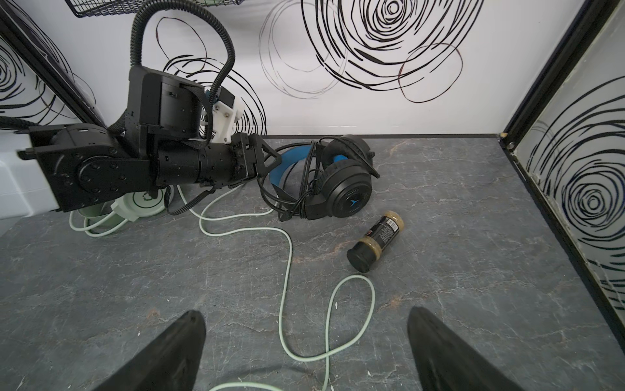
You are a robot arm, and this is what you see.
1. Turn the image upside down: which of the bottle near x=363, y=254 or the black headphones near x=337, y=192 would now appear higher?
The bottle
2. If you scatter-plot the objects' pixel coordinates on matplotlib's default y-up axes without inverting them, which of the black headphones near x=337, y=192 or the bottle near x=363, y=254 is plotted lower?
The black headphones
